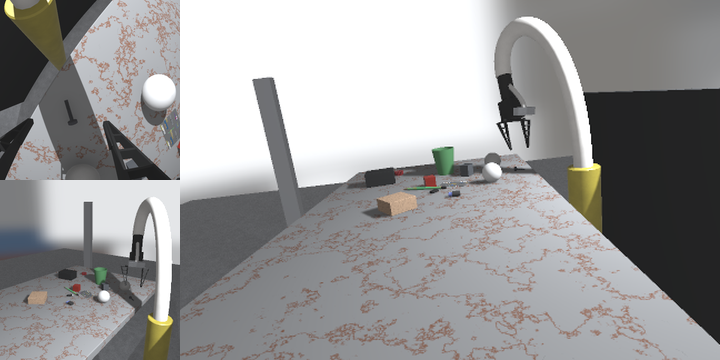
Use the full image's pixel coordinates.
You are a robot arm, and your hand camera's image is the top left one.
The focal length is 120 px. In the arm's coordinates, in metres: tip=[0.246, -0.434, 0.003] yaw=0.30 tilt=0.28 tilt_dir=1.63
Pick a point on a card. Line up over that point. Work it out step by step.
Card: pixel (171, 128)
Where the gripper would land: (68, 108)
Offset right in the image ≈ 0.217 m
Offset up in the image ≈ -0.054 m
Image right, in the arm's axes = (cos(yaw), sin(yaw)) = (cos(0.30), sin(0.30)) = (0.955, 0.296)
Image up, in the arm's axes = (-sin(yaw), cos(yaw)) = (-0.296, 0.955)
Move = offset right · image right + offset up · image up = 0.217 · (0.955, 0.296) + (-0.054) · (-0.296, 0.955) = (0.223, 0.013) m
Goal = tip + move = (0.246, -0.434) + (0.223, 0.013) = (0.469, -0.421) m
Length of the move = √(0.223² + 0.013²) = 0.223 m
Lined up before moving (within 0.02 m)? 0.223 ≥ 0.02, so no
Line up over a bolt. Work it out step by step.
Bolt: pixel (72, 120)
Where the gripper would land: (68, 108)
Offset right in the image ≈ 0.005 m
Offset up in the image ≈ -0.018 m
Image right, in the arm's axes = (cos(yaw), sin(yaw)) = (cos(0.30), sin(0.30)) = (0.955, 0.296)
Image up, in the arm's axes = (-sin(yaw), cos(yaw)) = (-0.296, 0.955)
Move = offset right · image right + offset up · image up = 0.005 · (0.955, 0.296) + (-0.018) · (-0.296, 0.955) = (0.010, -0.016) m
Goal = tip + move = (0.246, -0.434) + (0.010, -0.016) = (0.256, -0.450) m
Length of the move = √(0.010² + (-0.016)²) = 0.019 m
Lined up before moving (within 0.02 m)? 0.019 < 0.02, so yes
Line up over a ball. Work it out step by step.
Ball: pixel (158, 92)
Where the gripper would land: (68, 108)
Offset right in the image ≈ 0.117 m
Offset up in the image ≈ 0.027 m
Image right, in the arm's axes = (cos(yaw), sin(yaw)) = (cos(0.30), sin(0.30)) = (0.955, 0.296)
Image up, in the arm's axes = (-sin(yaw), cos(yaw)) = (-0.296, 0.955)
Move = offset right · image right + offset up · image up = 0.117 · (0.955, 0.296) + 0.027 · (-0.296, 0.955) = (0.104, 0.060) m
Goal = tip + move = (0.246, -0.434) + (0.104, 0.060) = (0.350, -0.374) m
Length of the move = √(0.104² + 0.060²) = 0.120 m
Lined up before moving (within 0.02 m)? 0.120 ≥ 0.02, so no
